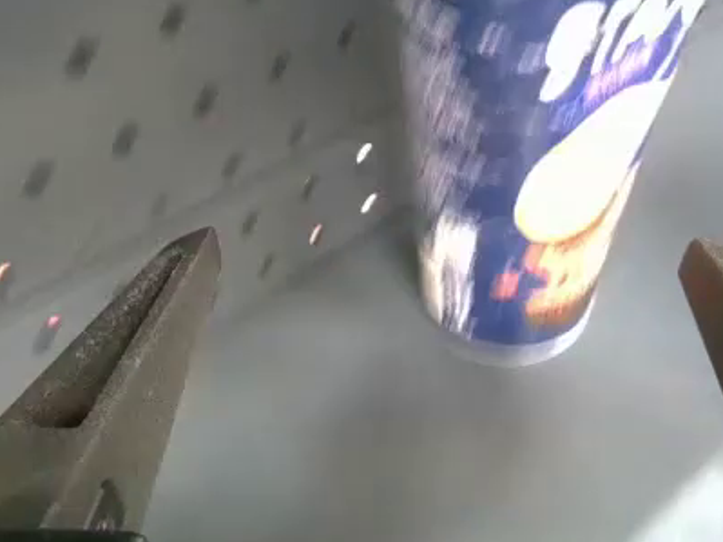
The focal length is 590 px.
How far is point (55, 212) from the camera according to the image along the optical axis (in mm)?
162

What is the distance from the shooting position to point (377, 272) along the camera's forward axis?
242 mm

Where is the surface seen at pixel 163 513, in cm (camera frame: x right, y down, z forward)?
(-6.3, 7.8, 19.1)

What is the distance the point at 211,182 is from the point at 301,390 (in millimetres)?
79

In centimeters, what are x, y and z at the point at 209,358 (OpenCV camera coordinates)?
(-5.7, 3.3, 22.5)

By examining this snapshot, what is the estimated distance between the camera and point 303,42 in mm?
177

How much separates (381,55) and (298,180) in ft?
0.16

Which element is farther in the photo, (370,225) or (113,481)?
(370,225)

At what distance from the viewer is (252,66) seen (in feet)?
0.56

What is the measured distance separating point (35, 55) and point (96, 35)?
14 mm

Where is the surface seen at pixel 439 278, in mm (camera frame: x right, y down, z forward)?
(26, 2, 194)

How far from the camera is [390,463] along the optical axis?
19.4 cm

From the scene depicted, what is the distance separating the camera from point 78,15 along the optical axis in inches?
5.43

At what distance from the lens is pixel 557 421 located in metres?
0.20

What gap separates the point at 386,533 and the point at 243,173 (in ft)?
0.40

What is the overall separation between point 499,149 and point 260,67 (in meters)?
0.08

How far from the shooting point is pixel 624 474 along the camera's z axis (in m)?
0.18

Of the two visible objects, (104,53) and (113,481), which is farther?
(104,53)

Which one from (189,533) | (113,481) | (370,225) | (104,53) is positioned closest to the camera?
(113,481)

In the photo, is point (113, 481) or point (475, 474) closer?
point (113, 481)

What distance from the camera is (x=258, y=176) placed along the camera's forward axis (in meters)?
0.20

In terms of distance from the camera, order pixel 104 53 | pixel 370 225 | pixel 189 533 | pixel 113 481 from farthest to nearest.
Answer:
pixel 370 225
pixel 189 533
pixel 104 53
pixel 113 481

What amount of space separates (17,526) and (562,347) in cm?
18.3
